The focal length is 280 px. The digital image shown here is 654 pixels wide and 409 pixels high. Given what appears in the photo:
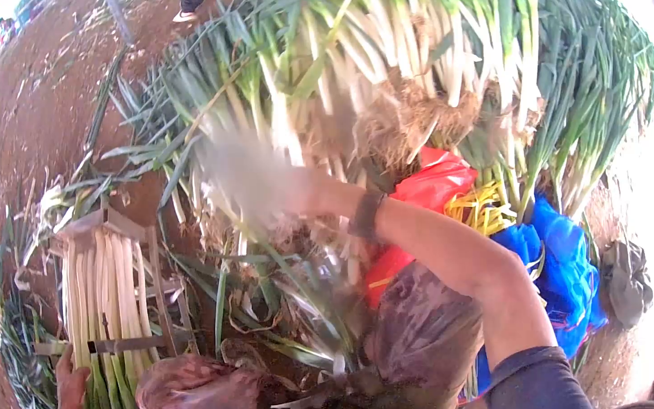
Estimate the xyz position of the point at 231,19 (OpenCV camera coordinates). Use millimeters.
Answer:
(-323, -596, 713)

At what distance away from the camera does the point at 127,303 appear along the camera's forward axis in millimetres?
496

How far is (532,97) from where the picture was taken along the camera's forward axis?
21.76 inches

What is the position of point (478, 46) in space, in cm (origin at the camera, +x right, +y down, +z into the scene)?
(39.9, -43.0, 57.4)

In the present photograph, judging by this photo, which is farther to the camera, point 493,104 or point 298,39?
point 298,39

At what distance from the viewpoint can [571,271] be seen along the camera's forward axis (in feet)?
1.977

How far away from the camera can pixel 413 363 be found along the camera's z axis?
1.217 feet

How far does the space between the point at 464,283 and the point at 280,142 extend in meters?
0.482

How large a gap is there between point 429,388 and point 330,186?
366 mm

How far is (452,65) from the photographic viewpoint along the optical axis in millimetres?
575

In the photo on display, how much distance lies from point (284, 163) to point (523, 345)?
1.855ft

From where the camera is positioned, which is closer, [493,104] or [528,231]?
[493,104]

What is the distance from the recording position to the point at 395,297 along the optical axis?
42.0 centimetres

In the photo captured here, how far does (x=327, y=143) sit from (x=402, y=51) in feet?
0.962

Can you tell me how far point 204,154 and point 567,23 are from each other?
123.1cm

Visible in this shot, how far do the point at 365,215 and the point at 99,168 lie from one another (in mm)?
1184

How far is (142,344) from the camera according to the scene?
471mm

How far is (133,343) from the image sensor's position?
1.444 ft

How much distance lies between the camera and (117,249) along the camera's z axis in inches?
20.72

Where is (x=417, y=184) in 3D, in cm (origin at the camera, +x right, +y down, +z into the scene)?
(23.8, -5.2, 69.9)
